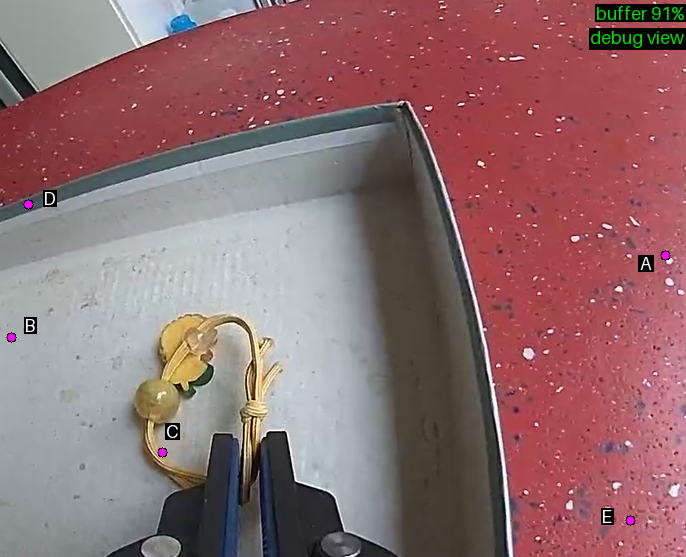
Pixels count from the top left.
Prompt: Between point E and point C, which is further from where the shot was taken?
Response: point C

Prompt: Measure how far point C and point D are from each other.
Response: 11.5 centimeters

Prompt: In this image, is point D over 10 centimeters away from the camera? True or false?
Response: true

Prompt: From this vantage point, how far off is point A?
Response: 14.5 centimeters

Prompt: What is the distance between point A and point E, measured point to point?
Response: 8.6 centimeters

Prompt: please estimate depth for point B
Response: 17.1 centimeters

